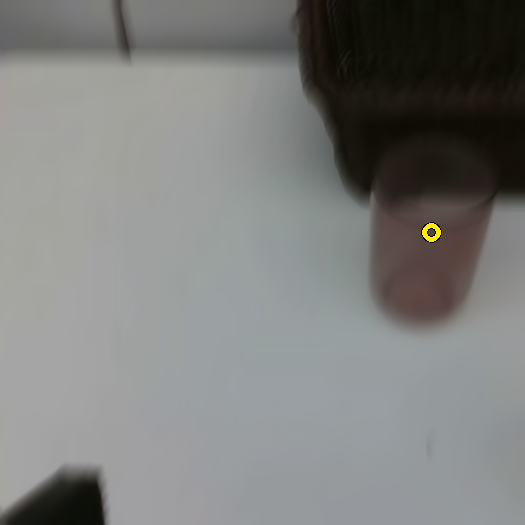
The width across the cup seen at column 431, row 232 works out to 6.2 centimetres.
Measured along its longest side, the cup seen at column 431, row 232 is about 11.1 centimetres.
